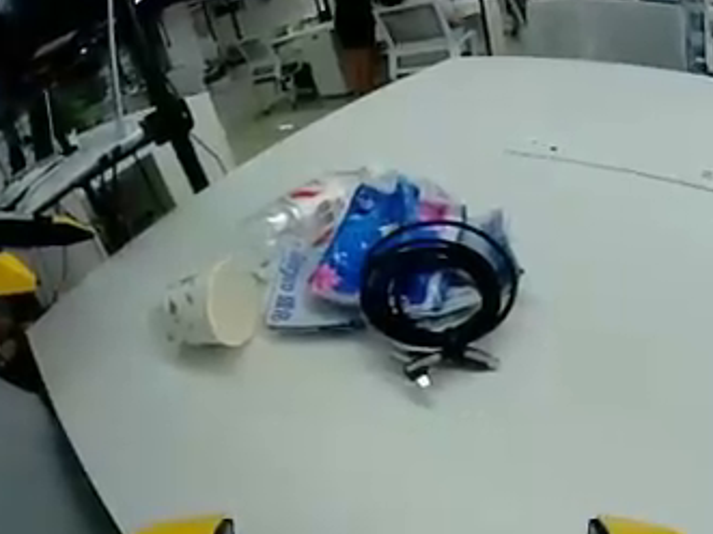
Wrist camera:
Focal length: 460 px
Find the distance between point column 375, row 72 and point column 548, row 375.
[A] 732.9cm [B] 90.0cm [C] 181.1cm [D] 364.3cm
D
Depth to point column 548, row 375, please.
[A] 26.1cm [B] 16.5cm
A
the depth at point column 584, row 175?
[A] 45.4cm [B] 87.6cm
A
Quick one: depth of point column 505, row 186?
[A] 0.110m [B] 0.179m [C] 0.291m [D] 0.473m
D
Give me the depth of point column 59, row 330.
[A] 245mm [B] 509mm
B
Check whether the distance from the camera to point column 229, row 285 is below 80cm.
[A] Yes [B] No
A
